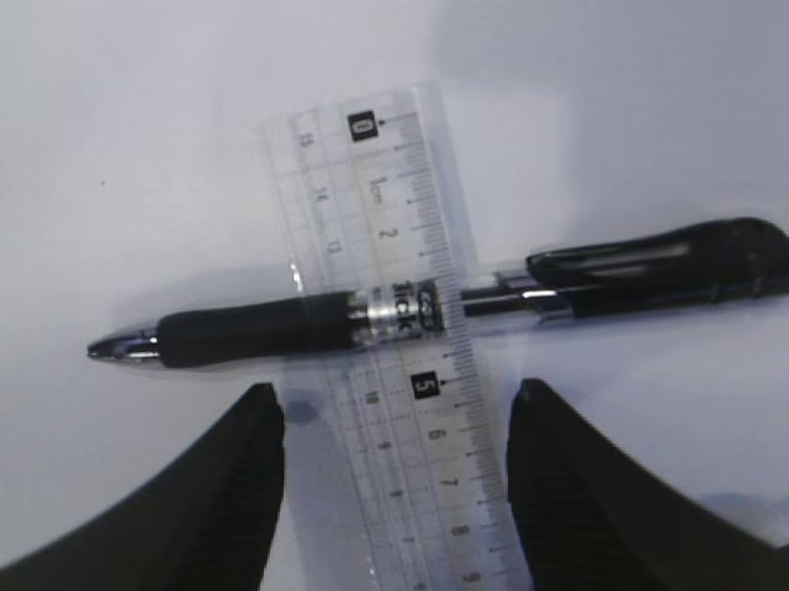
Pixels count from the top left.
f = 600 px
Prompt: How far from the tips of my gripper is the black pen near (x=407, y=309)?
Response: My estimate: 19 millimeters.

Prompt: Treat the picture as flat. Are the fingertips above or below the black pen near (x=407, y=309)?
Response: In the picture, the fingertips are below the black pen near (x=407, y=309).

